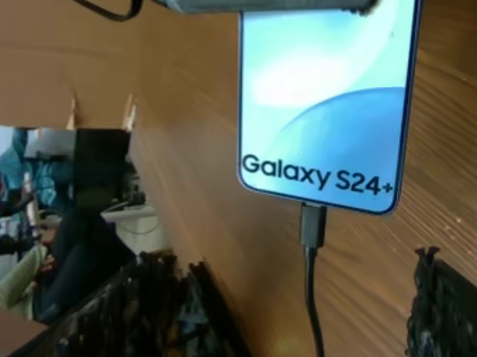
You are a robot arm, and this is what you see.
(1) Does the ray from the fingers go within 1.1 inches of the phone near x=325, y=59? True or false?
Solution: true
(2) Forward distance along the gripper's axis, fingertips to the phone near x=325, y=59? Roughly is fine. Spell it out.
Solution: four inches
